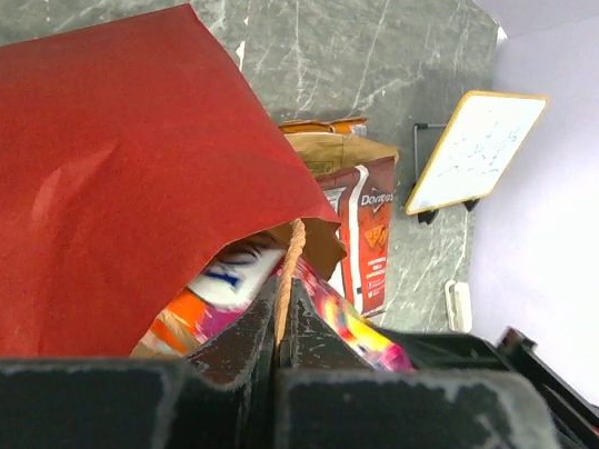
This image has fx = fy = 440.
Operator: Can you see whether the point at (420, 277) or the point at (300, 73) is farther from the camera?
Robot: the point at (420, 277)
Operator: What's the length of the vector from the point at (248, 72) to the point at (419, 111) in cm?
Robot: 35.1 centimetres
Operator: which of the point at (248, 72) and the point at (419, 111) does the camera see from farther away
Robot: the point at (419, 111)
Operator: Of the two, the point at (47, 37) and the point at (463, 92), which one is farther back?
Robot: the point at (463, 92)
Operator: Say the depth of the point at (378, 189). In cm, please.
Robot: 56.8 centimetres
